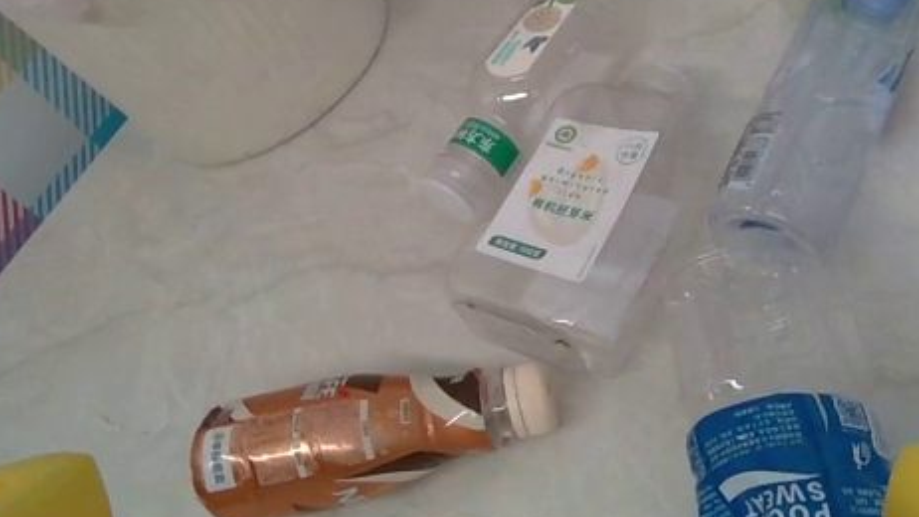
**Question:** To bring the Pocari bottle at (780, 480) horizontally closer to the brown bottle at (355, 434), is moving it leftward in the image the wrong way?
**Answer:** no

**Question:** If I drag the Pocari bottle at (780, 480) straight toward the small bottle at (502, 96), which way does it move in the image, left or right?
**Answer:** left

**Question:** If x were measured rightward from the left edge, which of the slim bottle at (830, 104) and the image centre would have the higher x, the centre or the object?
**Answer:** the object

**Question:** If x-coordinates increased from the right edge toward the left edge, would the brown bottle at (355, 434) have a lower x-coordinate than the square bottle at (581, 215)?
**Answer:** no

**Question:** Suppose we store range-from-camera for the Pocari bottle at (780, 480) and the square bottle at (581, 215). Which gets the maximum of the two ranges, the Pocari bottle at (780, 480) or the square bottle at (581, 215)?
**Answer:** the square bottle

**Question:** With image rows numbered from the top starting at zero, is the row number of the brown bottle at (355, 434) larger than that of the slim bottle at (830, 104)?
**Answer:** yes

